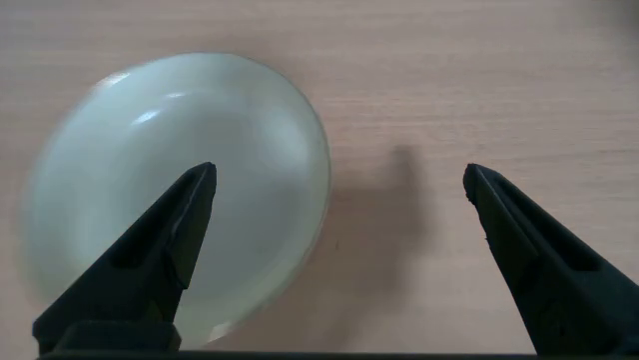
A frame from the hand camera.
Calculate the distance from pixel (x=100, y=53) to the dish at (x=138, y=160). Don't guess: give "none" if it isn't shown. Answer: Around 99mm.
Camera distance of pixel (x=164, y=132)? Answer: Around 191mm.
i need the depth for pixel (x=459, y=337) Answer: Around 140mm.
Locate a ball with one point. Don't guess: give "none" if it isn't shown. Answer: none
